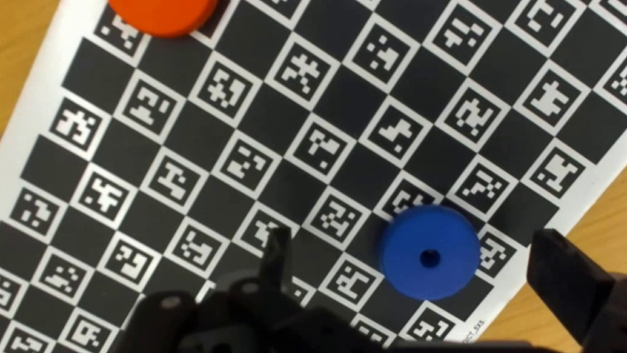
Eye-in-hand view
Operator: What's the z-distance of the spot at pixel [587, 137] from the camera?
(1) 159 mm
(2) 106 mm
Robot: (1) 159 mm
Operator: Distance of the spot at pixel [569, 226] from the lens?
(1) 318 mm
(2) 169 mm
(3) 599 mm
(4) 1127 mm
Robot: (2) 169 mm
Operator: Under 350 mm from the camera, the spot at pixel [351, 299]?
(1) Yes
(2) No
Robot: (1) Yes
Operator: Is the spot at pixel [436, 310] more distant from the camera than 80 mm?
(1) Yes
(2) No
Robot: (1) Yes
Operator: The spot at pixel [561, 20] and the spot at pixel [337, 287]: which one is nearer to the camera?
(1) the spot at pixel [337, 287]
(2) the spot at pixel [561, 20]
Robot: (2) the spot at pixel [561, 20]
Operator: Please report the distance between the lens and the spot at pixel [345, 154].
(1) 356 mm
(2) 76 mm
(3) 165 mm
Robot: (3) 165 mm
